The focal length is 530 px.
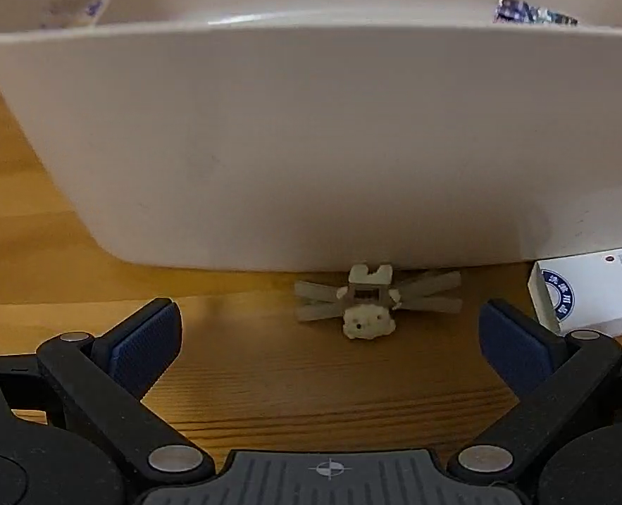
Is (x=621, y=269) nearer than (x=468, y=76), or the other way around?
(x=468, y=76)

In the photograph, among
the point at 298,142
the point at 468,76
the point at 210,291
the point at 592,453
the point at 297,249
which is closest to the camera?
the point at 592,453

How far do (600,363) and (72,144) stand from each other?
0.14 meters

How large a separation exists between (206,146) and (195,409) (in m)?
0.09

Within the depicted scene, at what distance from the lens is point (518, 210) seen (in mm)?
156

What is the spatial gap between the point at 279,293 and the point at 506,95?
11.7 centimetres

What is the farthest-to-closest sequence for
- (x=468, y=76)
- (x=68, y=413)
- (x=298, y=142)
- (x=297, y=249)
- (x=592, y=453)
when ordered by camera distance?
(x=297, y=249), (x=298, y=142), (x=468, y=76), (x=68, y=413), (x=592, y=453)

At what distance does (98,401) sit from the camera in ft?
0.26

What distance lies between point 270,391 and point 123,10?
19.6 centimetres

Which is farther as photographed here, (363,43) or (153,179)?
(153,179)

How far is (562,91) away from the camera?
10.9 cm

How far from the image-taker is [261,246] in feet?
0.57

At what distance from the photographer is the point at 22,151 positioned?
25.0cm

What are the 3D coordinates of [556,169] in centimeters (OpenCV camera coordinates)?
(7.0, -2.2, 13.7)

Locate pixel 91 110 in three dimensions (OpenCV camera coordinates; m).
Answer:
(-0.055, -0.034, 0.120)

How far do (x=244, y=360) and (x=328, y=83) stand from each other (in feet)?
0.36

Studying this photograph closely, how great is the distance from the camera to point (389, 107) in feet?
0.38

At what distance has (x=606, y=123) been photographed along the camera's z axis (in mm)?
120

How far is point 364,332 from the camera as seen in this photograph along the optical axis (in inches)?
7.19

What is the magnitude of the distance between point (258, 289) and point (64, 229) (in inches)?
3.81

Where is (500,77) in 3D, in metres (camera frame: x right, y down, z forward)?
(0.042, -0.038, 0.106)

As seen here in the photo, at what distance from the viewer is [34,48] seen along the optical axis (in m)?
0.10

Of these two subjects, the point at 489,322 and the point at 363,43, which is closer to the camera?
the point at 363,43
